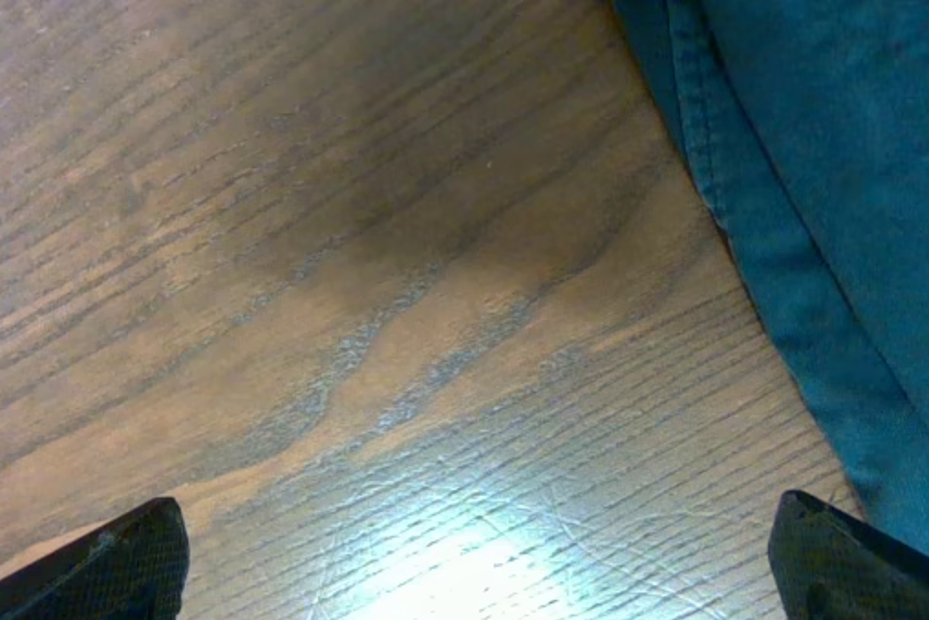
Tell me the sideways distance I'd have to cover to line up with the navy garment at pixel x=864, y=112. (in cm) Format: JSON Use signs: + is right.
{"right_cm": 10.1}

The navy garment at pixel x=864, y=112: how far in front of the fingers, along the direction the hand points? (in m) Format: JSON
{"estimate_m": 0.092}

